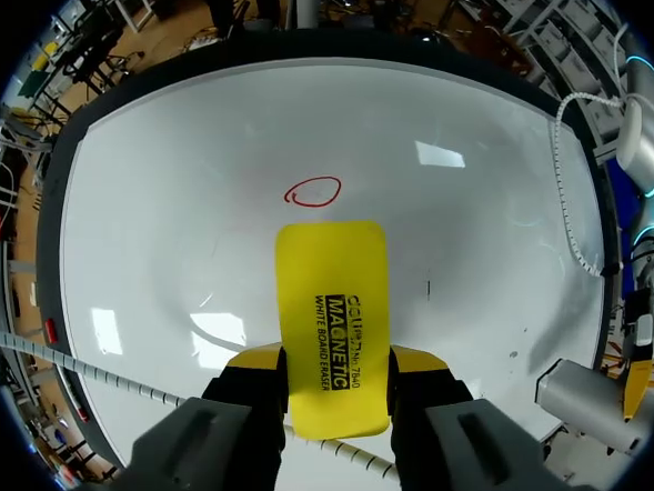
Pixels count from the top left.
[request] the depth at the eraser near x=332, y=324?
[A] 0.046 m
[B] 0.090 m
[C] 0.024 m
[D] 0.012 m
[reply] B
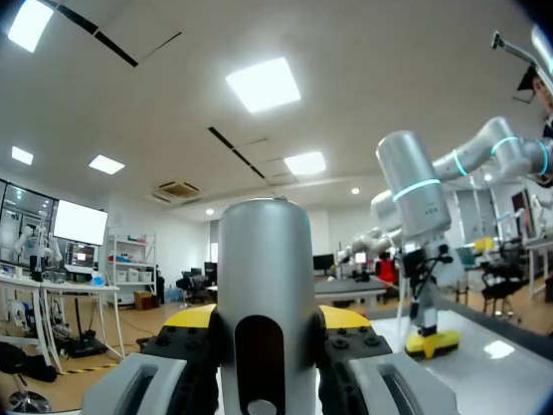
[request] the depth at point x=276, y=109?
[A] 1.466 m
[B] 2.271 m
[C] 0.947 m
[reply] B
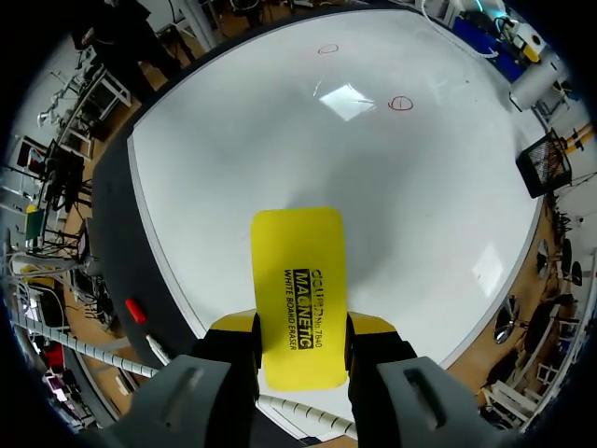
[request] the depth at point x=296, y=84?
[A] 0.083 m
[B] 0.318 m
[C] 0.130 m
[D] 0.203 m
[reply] D
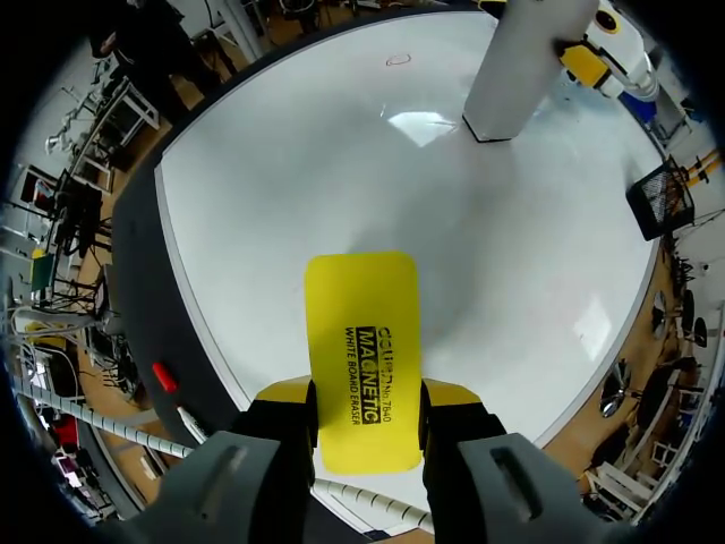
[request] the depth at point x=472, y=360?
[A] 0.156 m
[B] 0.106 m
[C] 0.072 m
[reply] A
